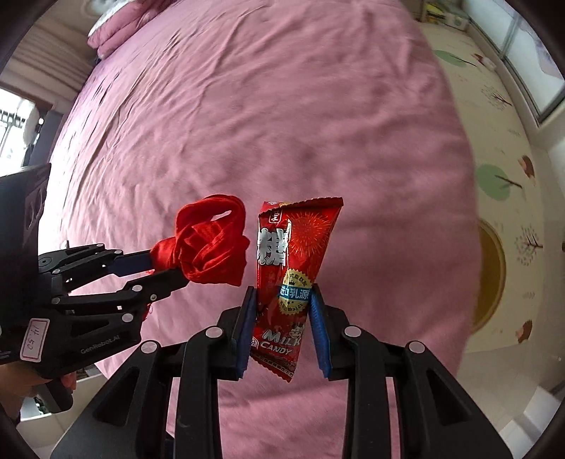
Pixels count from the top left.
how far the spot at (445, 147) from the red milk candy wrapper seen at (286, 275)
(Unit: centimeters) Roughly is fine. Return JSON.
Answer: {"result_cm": 23}
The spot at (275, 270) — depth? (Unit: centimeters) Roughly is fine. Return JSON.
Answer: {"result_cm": 12}
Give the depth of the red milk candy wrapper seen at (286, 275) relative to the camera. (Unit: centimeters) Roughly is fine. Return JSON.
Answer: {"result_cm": 11}
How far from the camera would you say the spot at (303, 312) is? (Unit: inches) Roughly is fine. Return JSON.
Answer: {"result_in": 4}
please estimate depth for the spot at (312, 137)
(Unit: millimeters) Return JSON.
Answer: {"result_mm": 216}
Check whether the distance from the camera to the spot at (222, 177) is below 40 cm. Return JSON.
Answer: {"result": true}
